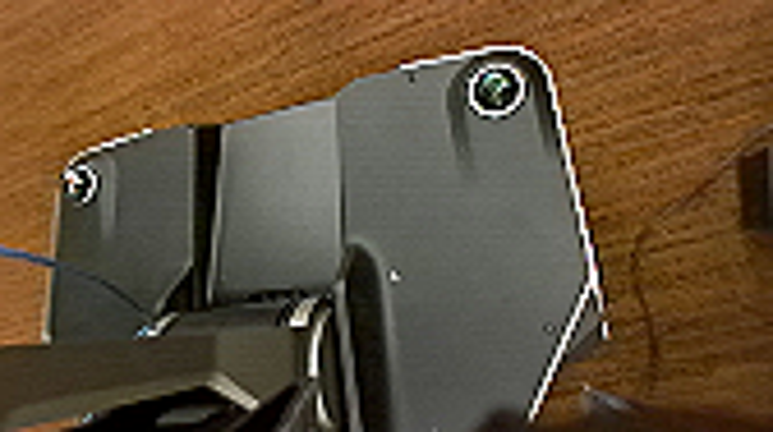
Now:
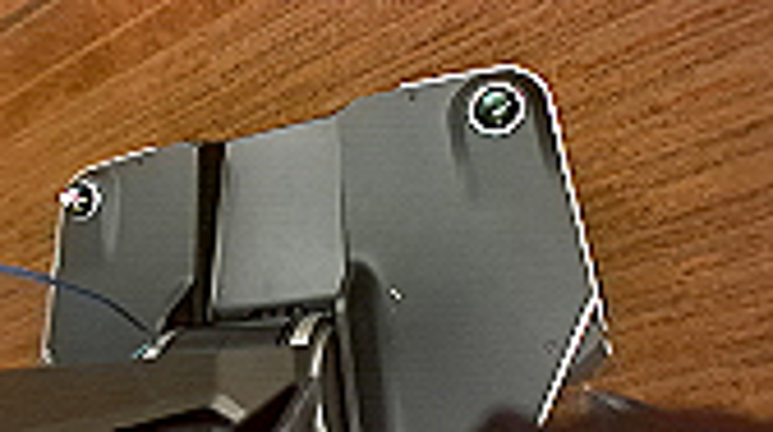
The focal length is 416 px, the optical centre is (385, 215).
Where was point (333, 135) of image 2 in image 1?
[333, 117]
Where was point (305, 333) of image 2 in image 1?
[305, 313]
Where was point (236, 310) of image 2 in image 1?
[236, 292]
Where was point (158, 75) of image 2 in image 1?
[154, 55]
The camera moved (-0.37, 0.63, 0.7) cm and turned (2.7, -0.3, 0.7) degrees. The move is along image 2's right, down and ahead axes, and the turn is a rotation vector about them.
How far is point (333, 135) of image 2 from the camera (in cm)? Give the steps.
Same point in image 1: (333, 117)
Lens distortion: small
Without the rotation = (333, 117) rotated by (-2.7, 0.3, -0.7) degrees = (335, 138)
Parallax in y = 138 − 135 = 3 px, too small to triangulate
Depth by eye ≈ 48.5 cm
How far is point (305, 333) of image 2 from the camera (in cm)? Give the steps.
Same point in image 1: (305, 313)
Lens distortion: small
Without the rotation = (305, 313) rotated by (-2.7, 0.3, -0.7) degrees = (308, 335)
Parallax in x = 308 − 305 = 3 px, too small to triangulate
Depth by eye ≈ 34.6 cm
